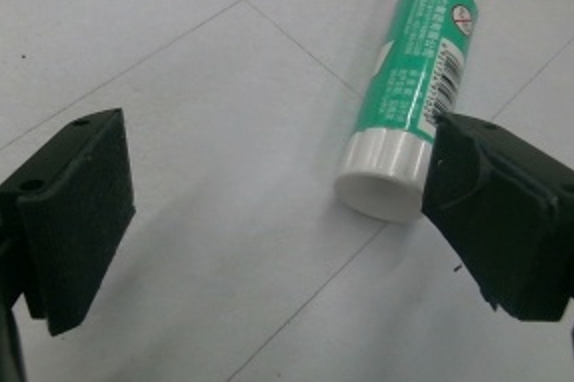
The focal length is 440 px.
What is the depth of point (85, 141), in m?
0.08
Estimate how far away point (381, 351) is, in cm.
10.8
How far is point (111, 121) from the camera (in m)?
0.09
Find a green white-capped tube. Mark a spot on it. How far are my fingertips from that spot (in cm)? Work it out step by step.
Where the fingertips would meet: pixel (269, 161), depth ≈ 10.8 cm
Green white-capped tube: pixel (417, 83), depth ≈ 11.3 cm
Ahead = object depth - fingertip depth = 11.3 - 10.8 = 0.5 cm
Right of the fingertips ≈ 3.9 cm
Down from the fingertips ≈ -2.1 cm
Distance = sqrt(ahead^2 + right^2 + down^2) = sqrt(0.5^2 + 3.9^2 + (-2.1)^2) = 4.5 cm
